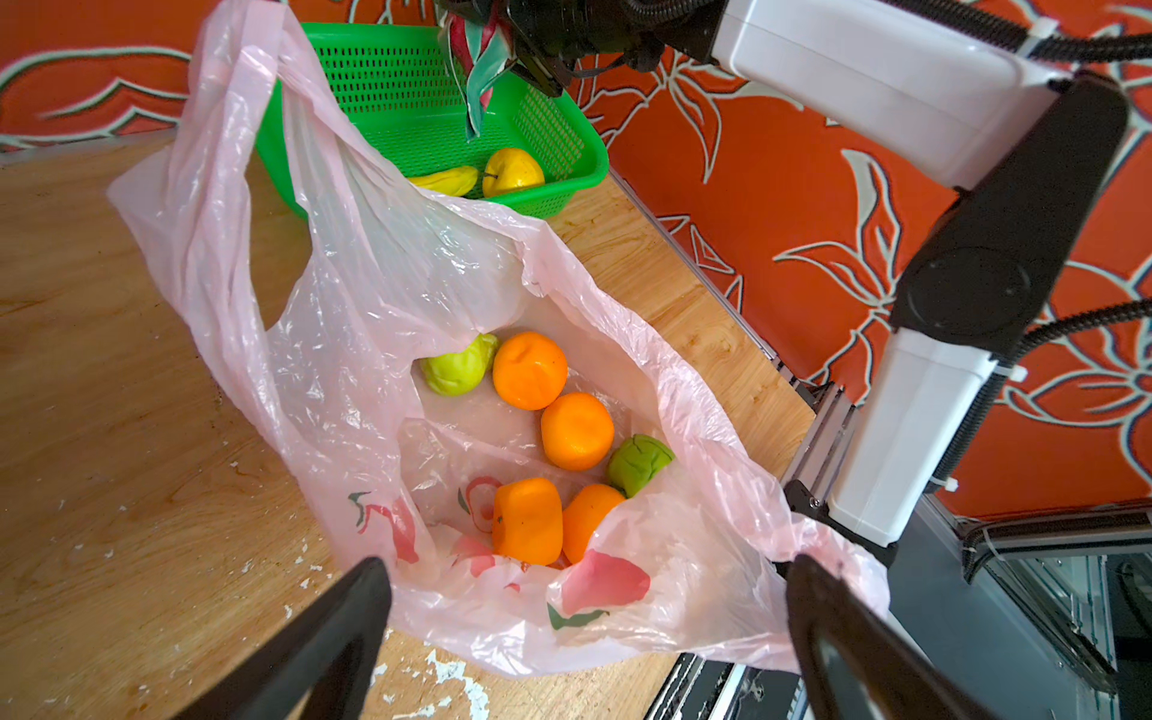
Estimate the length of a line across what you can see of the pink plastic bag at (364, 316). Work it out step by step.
Real span ≈ 30.7 cm
Edge pixels: (179, 125), (692, 652)
Apparent span = sqrt((692 - 179)^2 + (652 - 125)^2) = 735 px
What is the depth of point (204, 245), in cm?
13.9
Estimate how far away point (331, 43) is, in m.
0.433
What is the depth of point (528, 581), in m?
0.203
